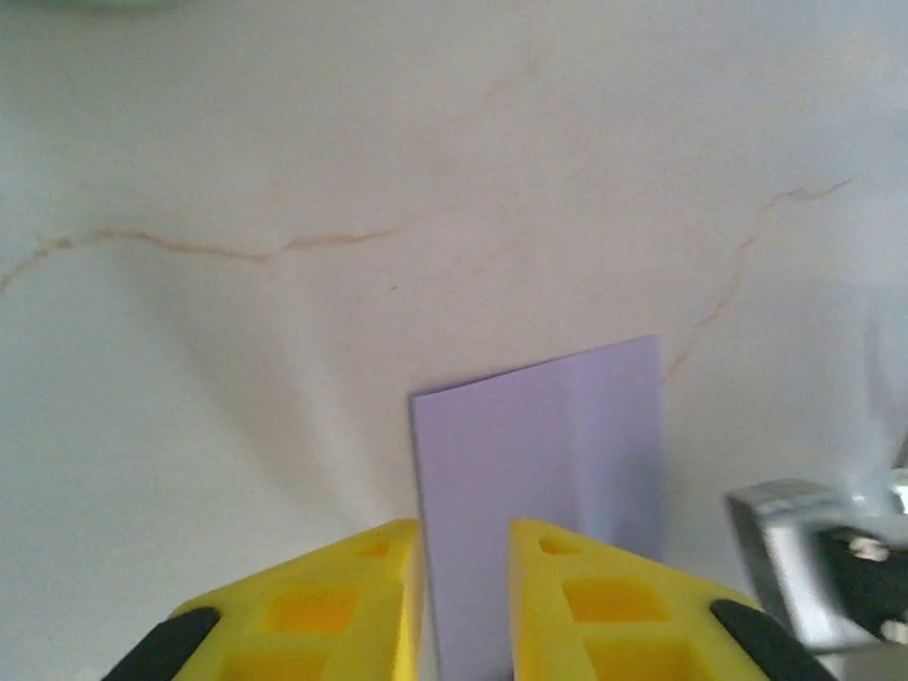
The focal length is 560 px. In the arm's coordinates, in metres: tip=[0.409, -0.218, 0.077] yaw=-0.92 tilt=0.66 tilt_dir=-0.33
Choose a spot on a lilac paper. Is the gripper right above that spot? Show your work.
Lilac paper: pixel (554, 440)
Spot straight below the gripper: (340, 459)
Gap right in the image ≈ 0.071 m
Gap up in the image ≈ -0.006 m (measured in the arm's xy plane; from this camera angle, the point appears above the landing spot)
Image right, in the arm's axes = (cos(yaw), sin(yaw)) = (cos(-0.92), sin(-0.92)) = (0.606, -0.796)
Image up, in the arm's axes = (-sin(yaw), cos(yaw)) = (0.796, 0.606)
Move = gap right × image right + gap up × image up = 0.071 × (0.606, -0.796) + (-0.006) × (0.796, 0.606) = (0.038, -0.060) m
New position = tip + move = (0.409, -0.218) + (0.038, -0.060) = (0.447, -0.278) m
Length of the move = √(0.038² + (-0.060)²) = 0.071 m
Lined up (within 0.02 m)? 0.071 ≥ 0.02, so no
